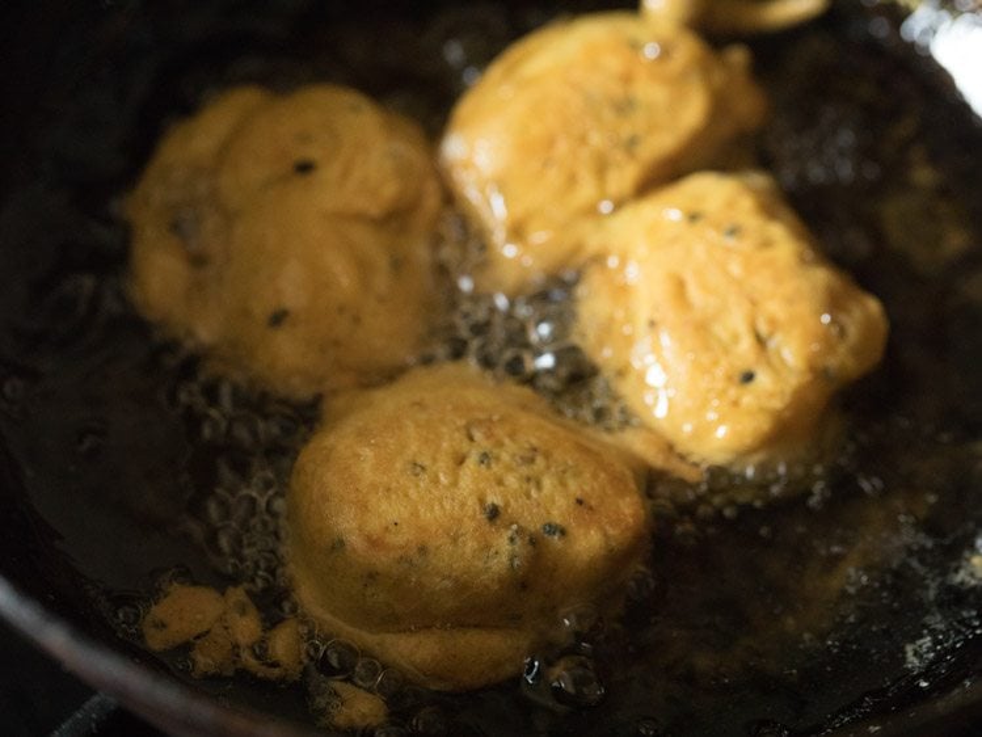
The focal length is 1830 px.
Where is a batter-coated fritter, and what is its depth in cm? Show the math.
Pixel: (458, 525)
Edge pixels: (290, 527), (644, 522)
Span in the image = sqrt((644 - 290)^2 + (527 - 522)^2) = 354 px
Actual span ≈ 7.0 cm
Depth = focal length * actual span / span in the image = 1830 * 7.0 / 354 = 36.2 cm
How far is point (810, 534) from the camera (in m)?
0.391
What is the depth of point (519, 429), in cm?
37.5
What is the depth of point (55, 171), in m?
0.419
